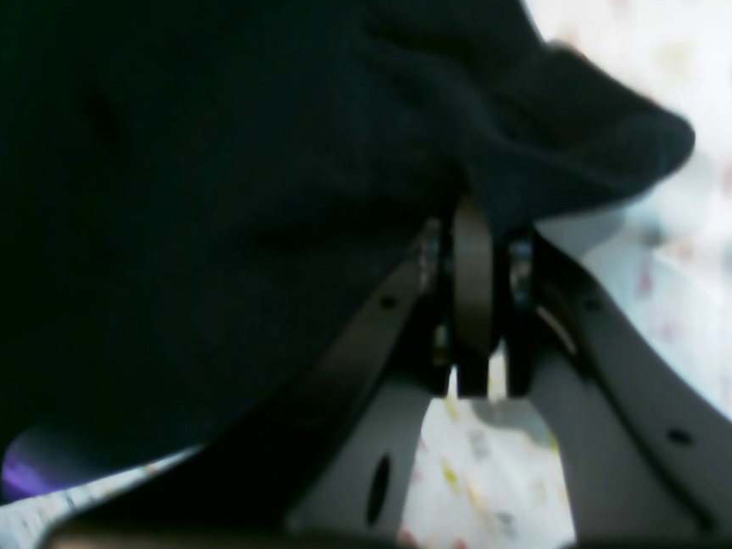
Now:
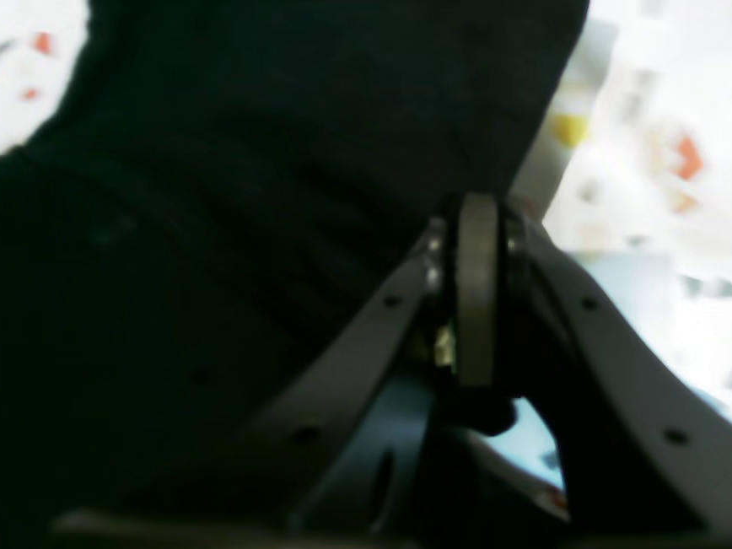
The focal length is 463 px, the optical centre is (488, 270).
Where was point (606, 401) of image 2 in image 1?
on the gripper
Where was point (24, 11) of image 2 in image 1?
out of view
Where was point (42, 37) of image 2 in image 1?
out of view
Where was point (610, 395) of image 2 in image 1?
on the gripper
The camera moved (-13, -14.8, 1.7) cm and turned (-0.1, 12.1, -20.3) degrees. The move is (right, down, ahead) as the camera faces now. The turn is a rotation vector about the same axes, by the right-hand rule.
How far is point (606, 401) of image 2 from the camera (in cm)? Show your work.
Same point in image 1: it moves with the camera, so can't triangulate
Estimated depth ≈ 6.3 cm
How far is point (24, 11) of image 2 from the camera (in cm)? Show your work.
Same point in image 1: out of view, so can't triangulate
Estimated depth ≈ 16.3 cm
